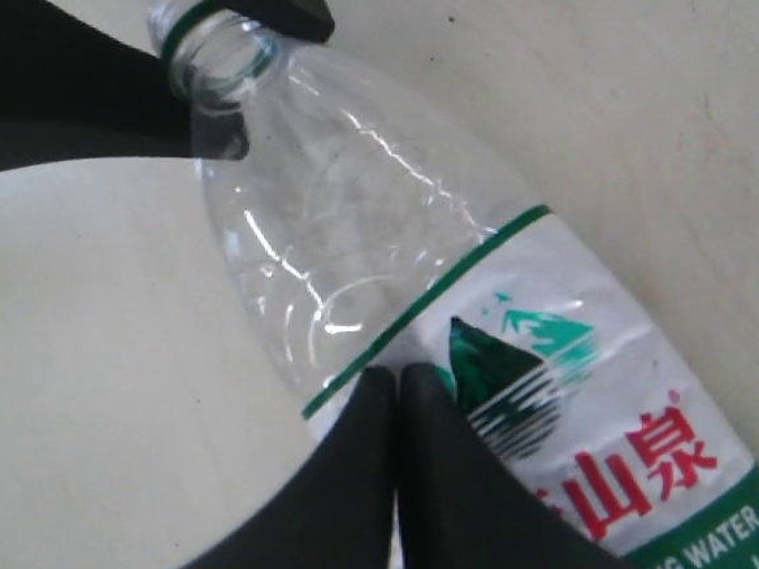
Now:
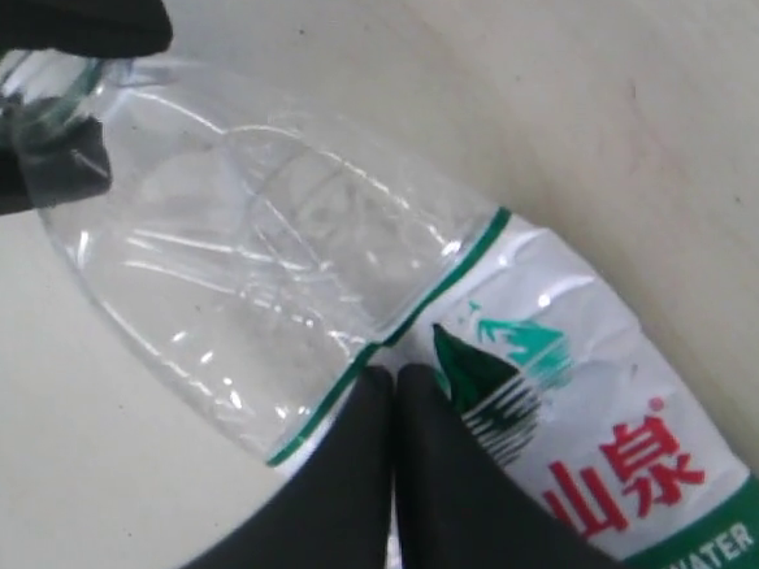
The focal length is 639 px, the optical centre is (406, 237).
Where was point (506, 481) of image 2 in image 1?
on the gripper
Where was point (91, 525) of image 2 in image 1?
[158, 517]
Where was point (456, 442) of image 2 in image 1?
on the gripper
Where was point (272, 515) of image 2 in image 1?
on the gripper
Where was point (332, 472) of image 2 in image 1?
on the gripper
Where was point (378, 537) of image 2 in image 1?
on the gripper
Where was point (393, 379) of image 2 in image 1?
on the gripper
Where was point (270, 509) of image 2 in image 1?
on the gripper
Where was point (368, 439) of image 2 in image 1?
on the gripper
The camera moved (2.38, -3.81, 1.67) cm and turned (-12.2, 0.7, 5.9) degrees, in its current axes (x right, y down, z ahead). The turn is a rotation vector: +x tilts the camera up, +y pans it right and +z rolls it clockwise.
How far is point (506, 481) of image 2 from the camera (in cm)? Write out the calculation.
Same point in image 1: it moves with the camera, so can't triangulate
Depth ≈ 7.9 cm
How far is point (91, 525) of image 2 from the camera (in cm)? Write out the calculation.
Same point in image 1: (158, 517)
Lens distortion: small
Without the rotation = (158, 517) rotated by (12.2, -0.7, -5.9) degrees = (188, 390)
Parallax in y = 390 − 525 = -135 px
Pixels from centre = 390 − 237 = 153 px
Depth = (focal length × move down − pixels from centre × move ahead) / parallax = (639 × (-3.81) − 153 × 1.67) / (-135) = (-2434.59 − 255.51) / (-135) = -2690.1 / (-135) = 19.9 cm
